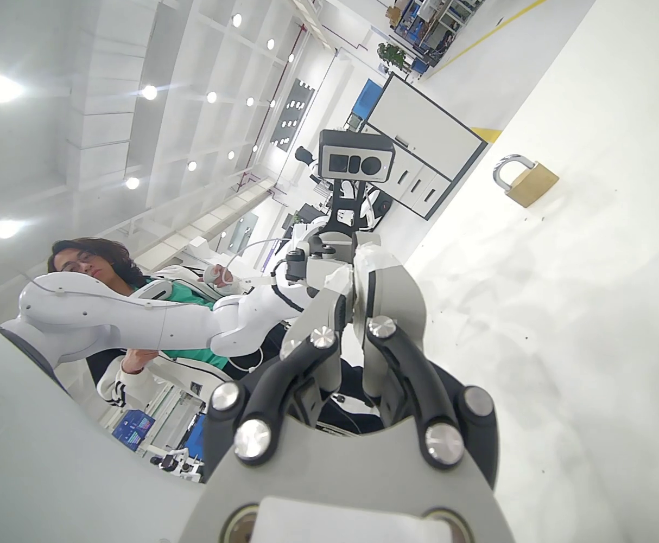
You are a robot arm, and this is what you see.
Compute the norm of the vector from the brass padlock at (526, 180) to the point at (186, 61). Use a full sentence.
The Euclidean distance from the brass padlock at (526, 180) to the point at (186, 61) measures 4.84 m.
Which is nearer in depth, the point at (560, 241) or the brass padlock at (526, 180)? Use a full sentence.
From the camera's viewpoint, the closer of the point at (560, 241) and the brass padlock at (526, 180) is the point at (560, 241).
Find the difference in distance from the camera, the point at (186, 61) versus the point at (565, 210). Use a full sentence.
Along the optical axis, the point at (186, 61) lies beyond the point at (565, 210) by 3.21 m.
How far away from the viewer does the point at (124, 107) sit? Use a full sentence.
Judging by eye, the point at (124, 107) is 3.07 m from the camera.
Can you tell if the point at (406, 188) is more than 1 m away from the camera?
Yes.
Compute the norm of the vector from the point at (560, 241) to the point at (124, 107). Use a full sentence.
The Euclidean distance from the point at (560, 241) to the point at (124, 107) measures 4.48 m.
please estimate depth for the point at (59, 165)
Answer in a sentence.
The camera's distance to the point at (59, 165) comes out to 2.74 m.
